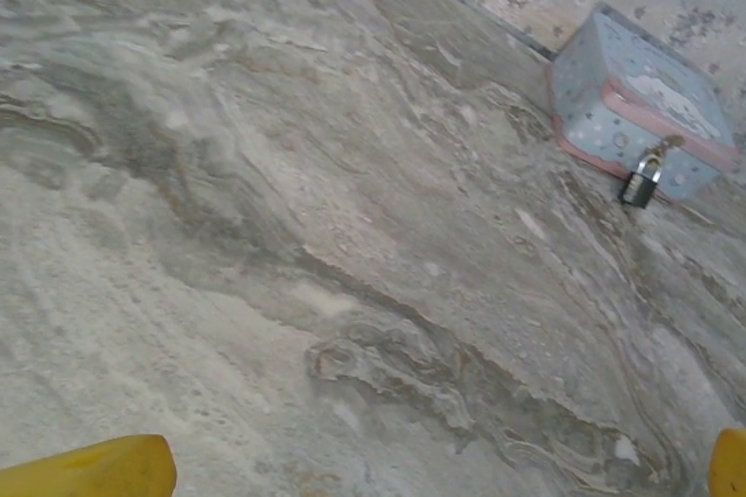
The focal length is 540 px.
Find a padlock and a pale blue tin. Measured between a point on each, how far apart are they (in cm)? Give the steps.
Padlock: pixel (644, 179), depth: about 50.6 cm
Pale blue tin: pixel (630, 89), depth: about 47.1 cm
Gap across the image: about 7.9 cm
Depth gap = 50.6 - 47.1 = 3.5 cm
Straight-line distance = sqrt(gap across the image^2 + depth gap^2) = sqrt(7.9^2 + 3.5^2) = 8.6 cm
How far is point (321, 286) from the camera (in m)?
0.305
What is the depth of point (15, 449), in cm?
20.2
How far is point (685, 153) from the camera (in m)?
0.507
